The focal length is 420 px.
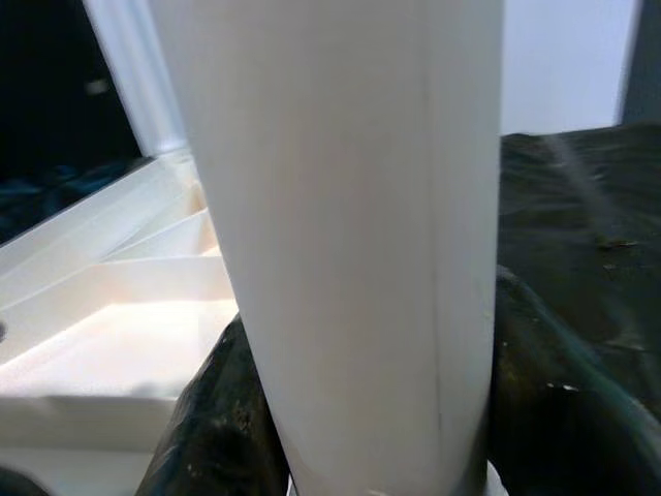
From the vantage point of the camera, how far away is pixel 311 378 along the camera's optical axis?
56 mm

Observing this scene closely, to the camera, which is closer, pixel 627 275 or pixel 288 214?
pixel 288 214

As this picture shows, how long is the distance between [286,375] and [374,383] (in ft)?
0.040

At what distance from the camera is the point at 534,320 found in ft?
0.200

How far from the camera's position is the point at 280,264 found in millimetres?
53

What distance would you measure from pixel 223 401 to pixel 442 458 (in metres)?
0.033

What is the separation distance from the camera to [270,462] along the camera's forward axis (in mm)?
61

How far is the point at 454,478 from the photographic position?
6.2cm

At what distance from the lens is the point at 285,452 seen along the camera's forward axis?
64 mm

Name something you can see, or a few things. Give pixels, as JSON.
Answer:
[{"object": "leg", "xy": [350, 208]}]

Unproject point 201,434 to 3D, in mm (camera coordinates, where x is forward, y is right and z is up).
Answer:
(55, -17, -25)

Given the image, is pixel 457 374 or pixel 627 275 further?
pixel 627 275

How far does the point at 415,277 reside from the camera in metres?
0.052

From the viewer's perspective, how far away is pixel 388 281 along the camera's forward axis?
5.2 centimetres

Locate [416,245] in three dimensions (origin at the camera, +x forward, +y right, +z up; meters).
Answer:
(0.052, 0.011, 0.000)

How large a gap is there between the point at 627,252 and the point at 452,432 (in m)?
0.218

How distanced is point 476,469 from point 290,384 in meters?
0.032
